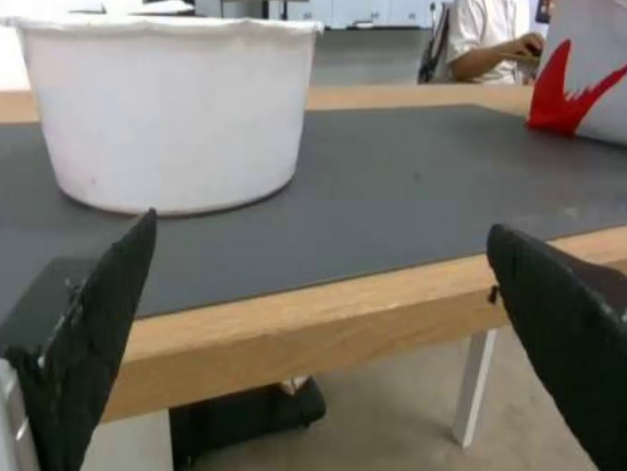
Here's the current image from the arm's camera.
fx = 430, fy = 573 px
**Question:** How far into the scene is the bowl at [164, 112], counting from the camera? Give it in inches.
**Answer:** About 10.0 inches

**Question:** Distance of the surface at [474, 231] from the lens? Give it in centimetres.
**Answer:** About 30.1 centimetres

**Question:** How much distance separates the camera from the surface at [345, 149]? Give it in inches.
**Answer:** About 18.0 inches

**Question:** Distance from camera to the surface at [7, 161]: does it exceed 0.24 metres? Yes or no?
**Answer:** Yes

